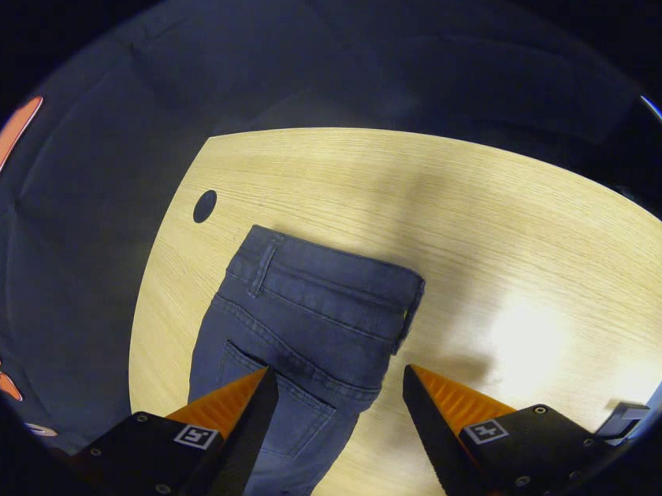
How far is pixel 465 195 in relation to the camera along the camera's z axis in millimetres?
192

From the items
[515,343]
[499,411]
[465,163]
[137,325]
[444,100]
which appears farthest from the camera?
[444,100]

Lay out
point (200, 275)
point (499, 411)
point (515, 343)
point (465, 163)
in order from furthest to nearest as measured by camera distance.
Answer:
1. point (200, 275)
2. point (465, 163)
3. point (515, 343)
4. point (499, 411)

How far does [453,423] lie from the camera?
0.07 metres

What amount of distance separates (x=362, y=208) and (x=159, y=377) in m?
0.44

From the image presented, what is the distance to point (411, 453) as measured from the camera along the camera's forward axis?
0.439 ft

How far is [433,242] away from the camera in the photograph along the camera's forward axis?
19.2 cm

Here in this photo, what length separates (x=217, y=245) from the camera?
308 mm

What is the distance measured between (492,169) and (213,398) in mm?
279

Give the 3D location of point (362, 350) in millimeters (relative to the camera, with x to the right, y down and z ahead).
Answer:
(23, 86, 173)

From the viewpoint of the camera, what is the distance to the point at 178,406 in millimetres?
271

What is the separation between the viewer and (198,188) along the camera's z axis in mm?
384

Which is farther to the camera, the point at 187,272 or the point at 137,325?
the point at 137,325

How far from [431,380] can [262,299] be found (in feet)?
0.56

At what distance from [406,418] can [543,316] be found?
139 millimetres

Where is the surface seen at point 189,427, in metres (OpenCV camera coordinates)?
(-0.053, 0.072, 0.059)

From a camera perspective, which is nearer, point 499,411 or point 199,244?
point 499,411

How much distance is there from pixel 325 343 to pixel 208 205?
29.2 cm

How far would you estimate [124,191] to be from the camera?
325 mm

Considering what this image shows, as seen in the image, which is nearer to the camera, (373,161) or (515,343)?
(515,343)

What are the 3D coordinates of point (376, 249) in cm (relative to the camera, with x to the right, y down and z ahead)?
(3.8, 0.1, 21.2)

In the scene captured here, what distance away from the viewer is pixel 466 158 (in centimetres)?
20.2

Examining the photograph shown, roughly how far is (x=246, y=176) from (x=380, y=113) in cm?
49.2
